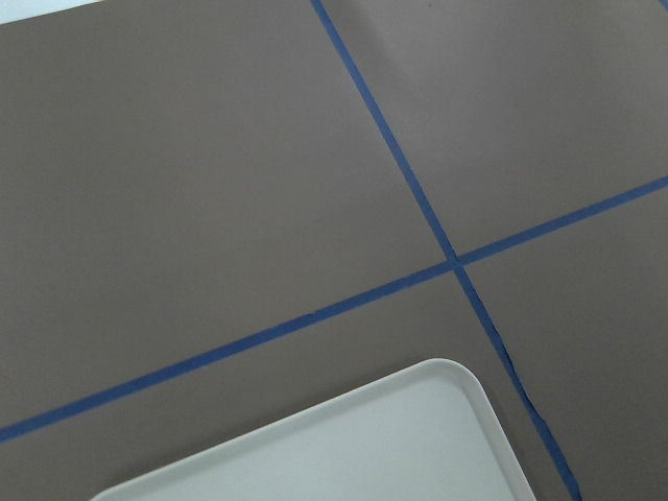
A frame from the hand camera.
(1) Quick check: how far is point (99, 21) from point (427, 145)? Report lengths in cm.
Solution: It comes to 35.8 cm.
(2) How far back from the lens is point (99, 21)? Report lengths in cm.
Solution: Roughly 49.7 cm.
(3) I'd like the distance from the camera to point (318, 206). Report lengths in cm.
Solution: Maybe 43.6 cm.
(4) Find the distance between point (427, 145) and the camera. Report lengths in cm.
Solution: 46.9 cm from the camera.
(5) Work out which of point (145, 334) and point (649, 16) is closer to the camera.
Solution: Closer: point (145, 334)
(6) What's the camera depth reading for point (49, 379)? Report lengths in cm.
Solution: About 36.5 cm from the camera.
